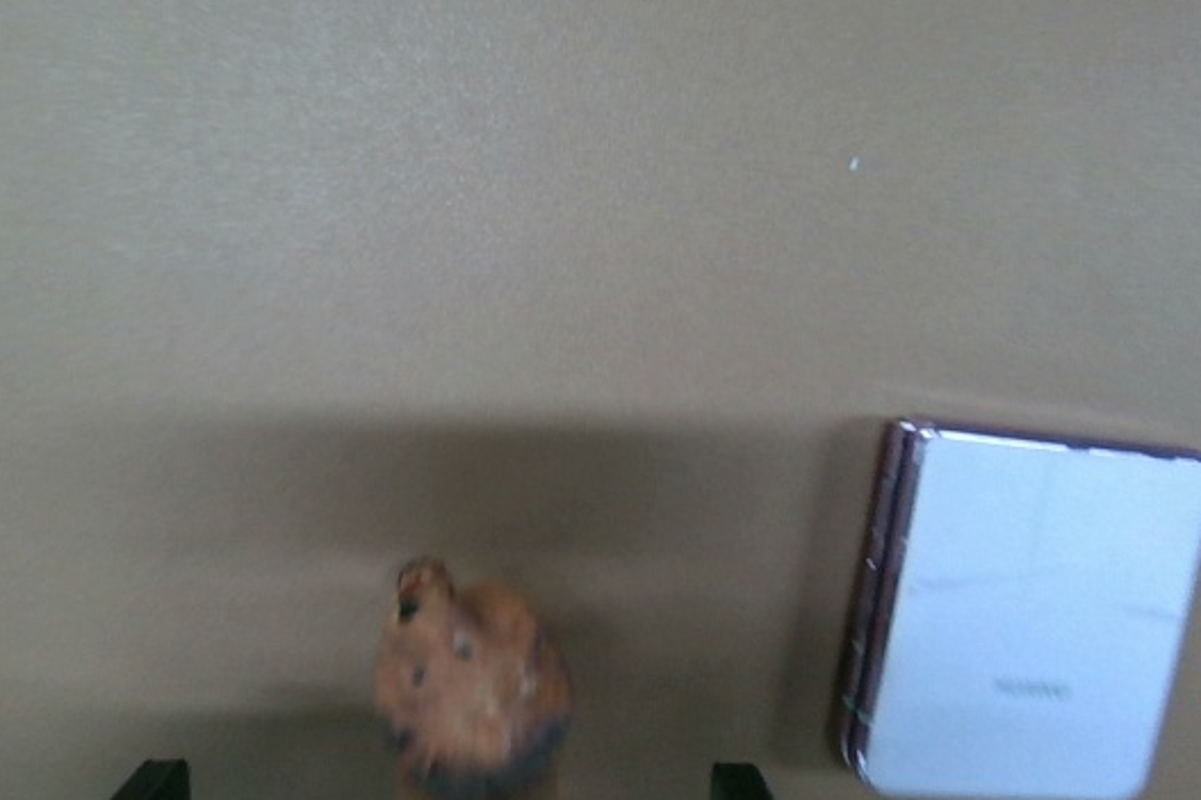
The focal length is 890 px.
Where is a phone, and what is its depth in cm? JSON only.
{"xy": [1031, 564], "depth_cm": 19.7}
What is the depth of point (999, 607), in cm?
19.8
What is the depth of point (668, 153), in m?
0.19
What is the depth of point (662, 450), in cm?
20.4
